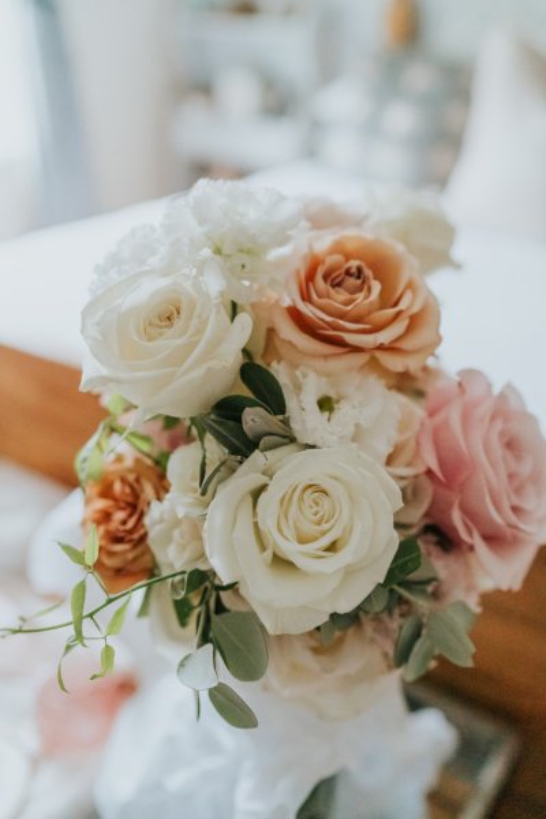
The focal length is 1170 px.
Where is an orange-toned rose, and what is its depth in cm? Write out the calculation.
Location: (355, 310)
Edge pixels: (268, 321), (434, 299)
Span in the image = √((434 - 268)² + (321 - 299)²) = 167 px
Real span ≈ 7.6 cm
Distance = focal length · real span / span in the image = 1170 · 7.6 / 167 = 53.2 cm
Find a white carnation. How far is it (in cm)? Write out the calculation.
Location: (235, 235)
Edge pixels: (174, 201), (287, 265)
Span in the image = √((287 - 174)² + (265 - 201)²) = 130 px
Real span ≈ 5.7 cm
Distance = focal length · real span / span in the image = 1170 · 5.7 / 130 = 51.3 cm
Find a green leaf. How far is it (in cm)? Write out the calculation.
Location: (242, 644)
Edge pixels: (227, 612), (257, 679)
Span in the image = √((257 - 227)² + (679 - 612)²) = 73 px
Real span ≈ 3.2 cm
Distance = focal length · real span / span in the image = 1170 · 3.2 / 73 = 51.3 cm
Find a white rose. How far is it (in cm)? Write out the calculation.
Location: (303, 533)
Edge pixels: (220, 576), (396, 486)
Span in the image = √((396 - 220)² + (576 - 486)²) = 198 px
Real span ≈ 8.1 cm
Distance = focal length · real span / span in the image = 1170 · 8.1 / 198 = 47.9 cm
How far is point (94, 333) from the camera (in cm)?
49.1
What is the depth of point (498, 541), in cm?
54.7
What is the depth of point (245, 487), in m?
0.483
